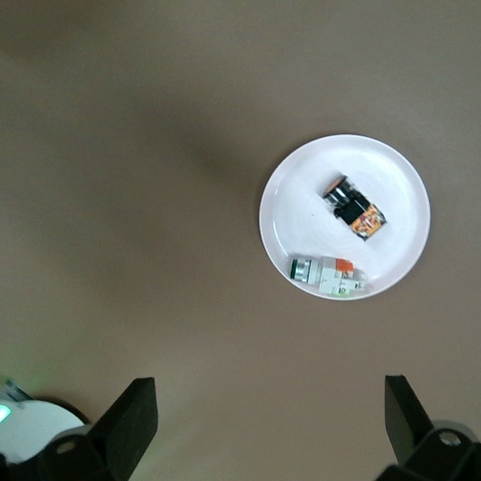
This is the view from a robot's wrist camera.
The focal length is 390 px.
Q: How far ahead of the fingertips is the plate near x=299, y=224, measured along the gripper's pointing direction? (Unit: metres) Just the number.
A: 0.283
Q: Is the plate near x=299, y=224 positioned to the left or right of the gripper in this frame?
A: right
